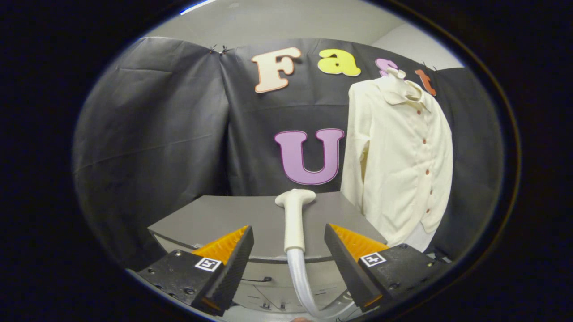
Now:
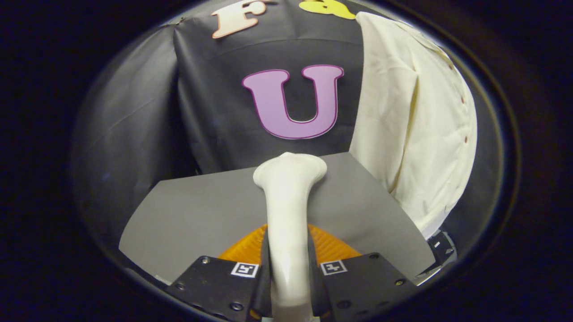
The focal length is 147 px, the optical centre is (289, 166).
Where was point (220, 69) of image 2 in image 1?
[259, 124]
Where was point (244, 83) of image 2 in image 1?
[275, 138]
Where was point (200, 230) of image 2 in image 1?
[243, 220]
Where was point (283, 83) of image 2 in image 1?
[302, 142]
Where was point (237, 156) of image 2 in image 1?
[262, 191]
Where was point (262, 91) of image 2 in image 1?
[287, 146]
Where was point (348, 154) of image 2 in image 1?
[339, 192]
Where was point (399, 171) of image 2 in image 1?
[362, 197]
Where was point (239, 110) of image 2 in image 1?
[269, 158]
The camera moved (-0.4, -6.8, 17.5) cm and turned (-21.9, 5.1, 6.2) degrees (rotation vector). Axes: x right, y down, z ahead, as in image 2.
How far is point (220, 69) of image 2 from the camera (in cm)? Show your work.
Same point in image 1: (259, 124)
Lens distortion: too large to triangulate
Estimated depth ≈ 33.5 cm
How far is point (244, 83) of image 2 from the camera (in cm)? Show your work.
Same point in image 1: (275, 138)
Lens distortion: too large to triangulate
Estimated depth ≈ 38.7 cm
